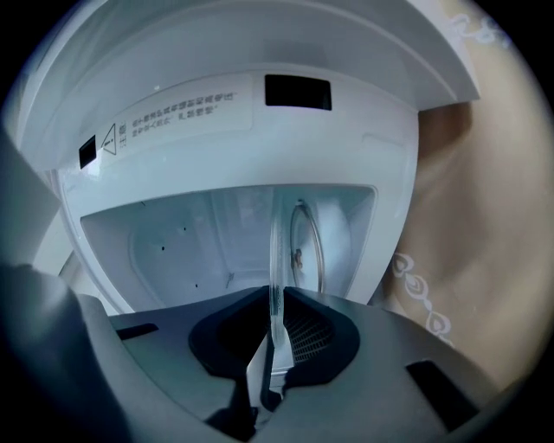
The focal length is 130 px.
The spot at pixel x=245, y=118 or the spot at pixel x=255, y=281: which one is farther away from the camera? spot at pixel x=255, y=281
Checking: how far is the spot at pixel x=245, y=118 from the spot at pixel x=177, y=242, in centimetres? 22
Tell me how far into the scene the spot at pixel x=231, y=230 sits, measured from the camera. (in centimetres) 32
